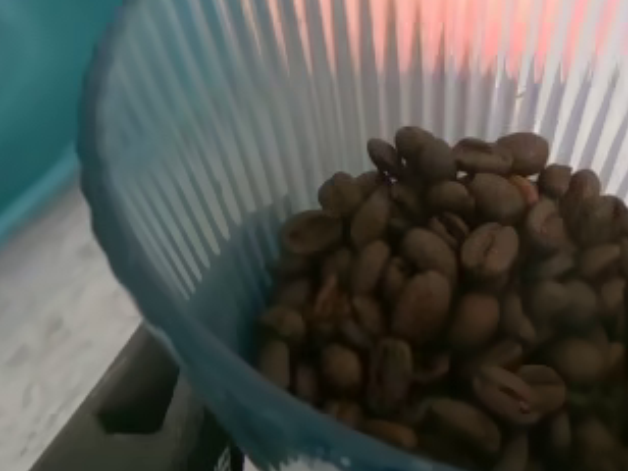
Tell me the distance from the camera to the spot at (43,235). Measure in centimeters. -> 27.3 centimeters.
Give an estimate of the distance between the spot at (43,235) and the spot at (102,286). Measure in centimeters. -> 2.9 centimeters.
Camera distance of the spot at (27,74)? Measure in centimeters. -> 27.2 centimeters.
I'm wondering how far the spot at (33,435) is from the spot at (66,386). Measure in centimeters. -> 2.0 centimeters.
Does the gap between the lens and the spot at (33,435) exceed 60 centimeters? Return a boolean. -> False
